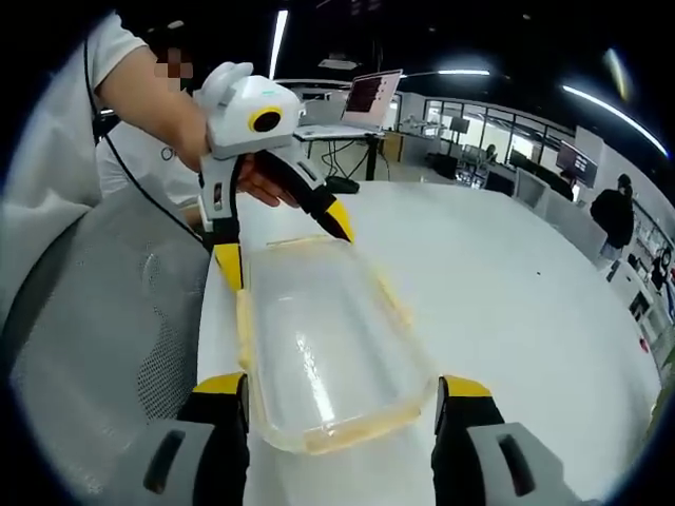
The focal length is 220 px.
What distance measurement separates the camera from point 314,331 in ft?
0.620

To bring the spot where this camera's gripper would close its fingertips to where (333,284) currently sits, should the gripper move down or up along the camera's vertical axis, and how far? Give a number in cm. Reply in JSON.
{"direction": "up", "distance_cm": 3.8}

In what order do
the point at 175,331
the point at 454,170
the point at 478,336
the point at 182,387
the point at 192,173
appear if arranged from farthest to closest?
the point at 454,170 → the point at 192,173 → the point at 478,336 → the point at 175,331 → the point at 182,387

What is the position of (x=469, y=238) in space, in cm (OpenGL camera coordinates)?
(27.2, 6.1, -40.1)

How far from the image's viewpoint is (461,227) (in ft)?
1.448

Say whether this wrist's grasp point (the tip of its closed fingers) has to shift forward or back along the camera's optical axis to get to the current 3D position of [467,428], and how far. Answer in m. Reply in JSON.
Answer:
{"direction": "back", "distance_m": 0.076}

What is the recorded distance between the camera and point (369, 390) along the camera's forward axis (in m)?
0.144

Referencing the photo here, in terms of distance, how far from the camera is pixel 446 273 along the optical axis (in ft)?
1.005

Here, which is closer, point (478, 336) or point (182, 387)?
point (182, 387)

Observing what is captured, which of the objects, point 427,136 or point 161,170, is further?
point 427,136

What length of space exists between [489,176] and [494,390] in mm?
4401

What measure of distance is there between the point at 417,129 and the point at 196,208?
219.34 inches

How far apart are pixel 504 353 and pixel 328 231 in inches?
9.92

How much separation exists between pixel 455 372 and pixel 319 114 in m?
6.159

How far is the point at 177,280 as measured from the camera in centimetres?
23.5

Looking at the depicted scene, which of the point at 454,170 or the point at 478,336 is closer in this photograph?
the point at 478,336

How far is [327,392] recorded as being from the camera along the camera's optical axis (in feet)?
0.473

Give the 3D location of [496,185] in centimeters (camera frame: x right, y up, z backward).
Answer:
(286.1, 151.0, -308.8)

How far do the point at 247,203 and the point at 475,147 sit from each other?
561.3 centimetres

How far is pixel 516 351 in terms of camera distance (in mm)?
195

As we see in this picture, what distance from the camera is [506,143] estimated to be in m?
3.522

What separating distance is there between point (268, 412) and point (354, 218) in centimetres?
36.4

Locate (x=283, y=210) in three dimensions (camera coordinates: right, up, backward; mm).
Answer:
(-113, 118, -435)

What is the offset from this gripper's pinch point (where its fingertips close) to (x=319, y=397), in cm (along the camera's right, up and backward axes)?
(-2.5, -3.8, -1.3)

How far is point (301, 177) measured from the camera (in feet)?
0.660

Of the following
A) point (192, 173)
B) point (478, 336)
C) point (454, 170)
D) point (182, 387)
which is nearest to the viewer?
point (182, 387)

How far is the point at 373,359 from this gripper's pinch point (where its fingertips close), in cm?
4.5
